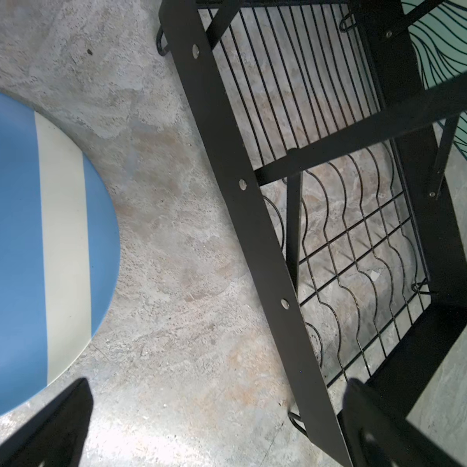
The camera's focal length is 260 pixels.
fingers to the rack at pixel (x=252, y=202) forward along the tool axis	12.1 cm.
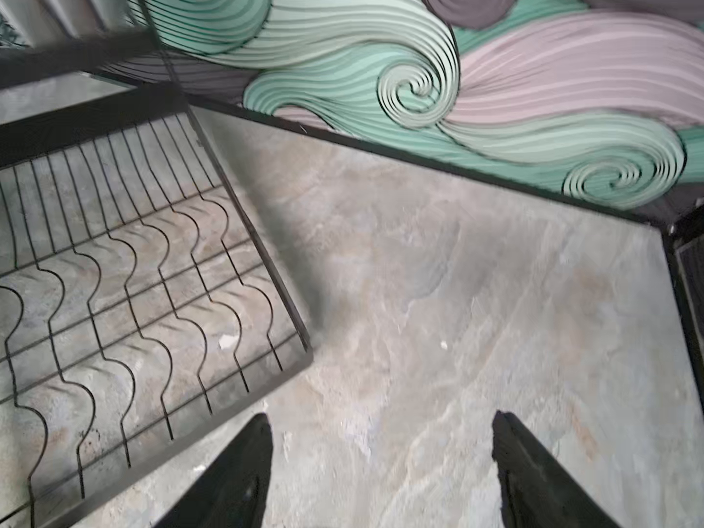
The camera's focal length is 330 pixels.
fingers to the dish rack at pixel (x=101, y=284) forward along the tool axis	24.8 cm.
